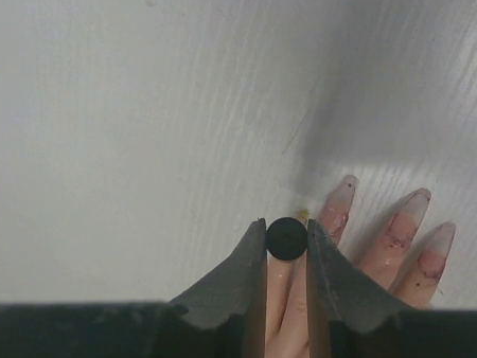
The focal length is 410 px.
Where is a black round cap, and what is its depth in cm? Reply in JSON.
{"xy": [286, 233], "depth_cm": 13.7}
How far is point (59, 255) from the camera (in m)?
0.254
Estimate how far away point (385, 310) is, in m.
0.072
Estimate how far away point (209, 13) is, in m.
0.158
